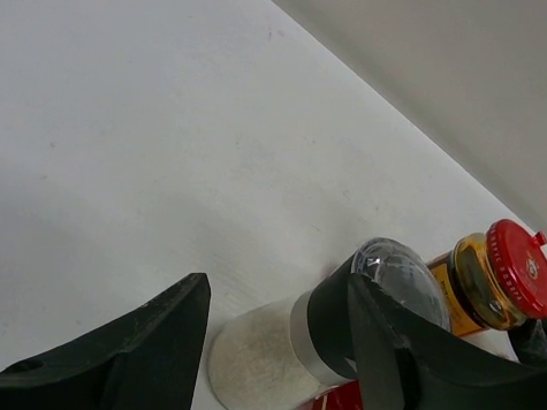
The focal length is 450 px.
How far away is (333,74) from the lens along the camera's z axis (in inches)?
21.06

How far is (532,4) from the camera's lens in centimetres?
50.0

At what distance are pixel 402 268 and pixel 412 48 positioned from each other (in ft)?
1.48

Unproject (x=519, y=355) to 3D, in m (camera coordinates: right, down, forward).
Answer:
(0.171, 0.104, 0.297)

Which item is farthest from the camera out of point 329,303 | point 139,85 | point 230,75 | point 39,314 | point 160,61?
point 230,75

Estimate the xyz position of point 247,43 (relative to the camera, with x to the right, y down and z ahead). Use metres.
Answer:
(-0.026, -0.160, 0.457)

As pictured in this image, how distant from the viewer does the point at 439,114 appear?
0.62 meters

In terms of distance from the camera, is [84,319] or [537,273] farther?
[537,273]

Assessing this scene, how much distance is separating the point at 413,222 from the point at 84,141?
33.9 cm

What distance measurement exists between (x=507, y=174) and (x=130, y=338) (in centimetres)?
69.7

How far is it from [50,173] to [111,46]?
0.416 ft

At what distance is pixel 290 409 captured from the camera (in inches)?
9.50

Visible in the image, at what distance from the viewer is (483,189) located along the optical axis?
2.118 ft

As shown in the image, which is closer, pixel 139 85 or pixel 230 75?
pixel 139 85

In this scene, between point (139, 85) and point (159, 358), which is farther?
point (139, 85)

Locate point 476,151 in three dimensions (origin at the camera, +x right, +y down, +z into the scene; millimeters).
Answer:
(297, -78, 650)

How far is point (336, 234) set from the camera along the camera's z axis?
0.40 meters

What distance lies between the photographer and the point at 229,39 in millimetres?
442

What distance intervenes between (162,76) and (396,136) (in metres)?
0.31

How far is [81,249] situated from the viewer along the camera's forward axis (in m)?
0.26

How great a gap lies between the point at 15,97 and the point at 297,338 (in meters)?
0.22

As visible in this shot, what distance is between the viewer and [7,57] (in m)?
0.29

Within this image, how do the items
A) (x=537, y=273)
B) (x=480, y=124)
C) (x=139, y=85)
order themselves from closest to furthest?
(x=537, y=273)
(x=139, y=85)
(x=480, y=124)
